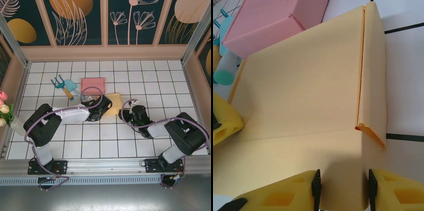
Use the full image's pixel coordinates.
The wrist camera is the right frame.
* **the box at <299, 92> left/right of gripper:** left
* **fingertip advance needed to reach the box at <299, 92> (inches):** 2.3
